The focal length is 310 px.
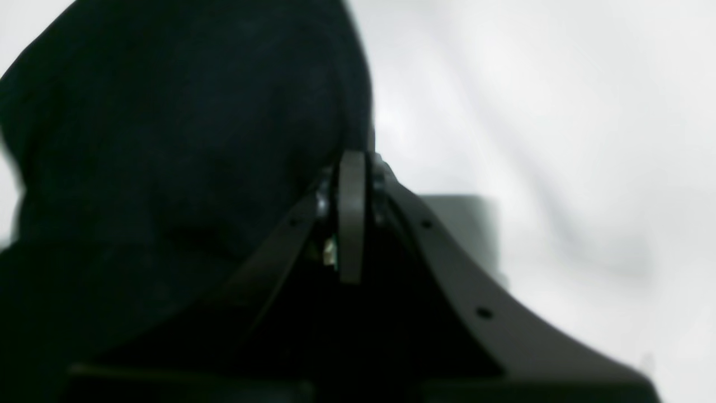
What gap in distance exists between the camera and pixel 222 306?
59 millimetres

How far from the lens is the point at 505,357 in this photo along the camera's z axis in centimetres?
4.8

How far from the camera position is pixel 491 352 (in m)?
0.049

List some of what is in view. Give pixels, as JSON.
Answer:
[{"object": "bunched black fabric", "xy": [179, 140]}]
